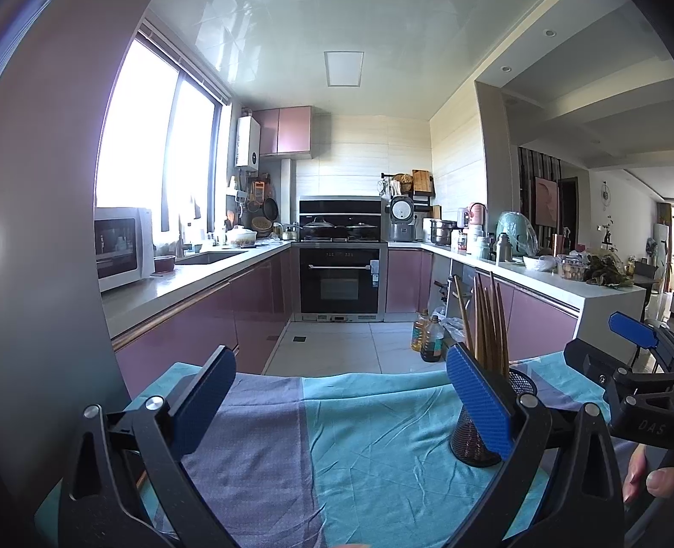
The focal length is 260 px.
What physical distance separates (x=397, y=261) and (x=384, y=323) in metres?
0.61

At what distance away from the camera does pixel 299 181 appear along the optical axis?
2.77 m

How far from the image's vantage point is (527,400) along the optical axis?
6.3 cm

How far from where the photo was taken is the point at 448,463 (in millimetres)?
223

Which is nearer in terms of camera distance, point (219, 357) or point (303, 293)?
point (219, 357)

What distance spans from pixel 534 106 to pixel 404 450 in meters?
2.98

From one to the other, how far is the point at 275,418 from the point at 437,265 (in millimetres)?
1979

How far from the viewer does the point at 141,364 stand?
455 millimetres

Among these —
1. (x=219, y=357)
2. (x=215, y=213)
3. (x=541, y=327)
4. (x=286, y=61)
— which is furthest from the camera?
(x=215, y=213)

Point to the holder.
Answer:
[477,441]

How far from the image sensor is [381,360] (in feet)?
5.86

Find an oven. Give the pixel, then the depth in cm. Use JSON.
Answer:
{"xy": [340, 278], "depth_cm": 243.4}

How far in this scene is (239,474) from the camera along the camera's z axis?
208 millimetres

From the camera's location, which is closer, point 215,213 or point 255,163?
point 215,213

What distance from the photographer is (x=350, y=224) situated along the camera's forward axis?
2602 millimetres

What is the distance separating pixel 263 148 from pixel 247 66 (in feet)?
3.33

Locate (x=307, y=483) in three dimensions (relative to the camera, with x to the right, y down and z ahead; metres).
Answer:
(-0.032, 0.218, 0.208)

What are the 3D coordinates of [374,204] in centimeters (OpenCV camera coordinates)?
(39.3, -73.6, 269.1)

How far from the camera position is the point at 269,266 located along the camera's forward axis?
1758 mm
